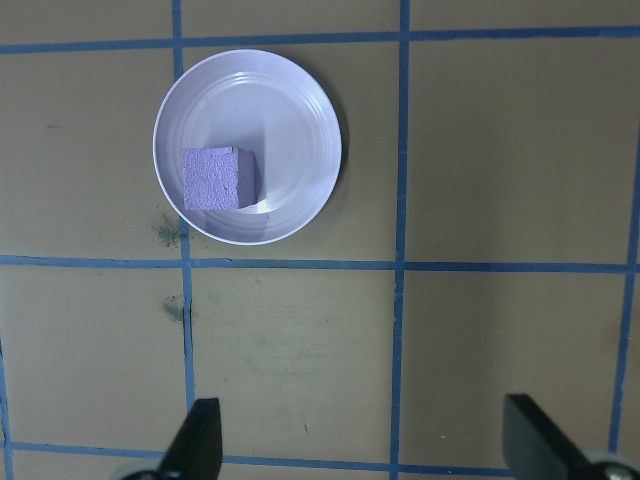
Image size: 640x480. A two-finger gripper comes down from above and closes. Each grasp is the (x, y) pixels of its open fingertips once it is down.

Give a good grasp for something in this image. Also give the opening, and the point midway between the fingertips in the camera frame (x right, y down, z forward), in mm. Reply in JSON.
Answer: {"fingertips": [[216, 134], [228, 221]], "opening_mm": 89, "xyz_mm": [-106, -60, 474]}

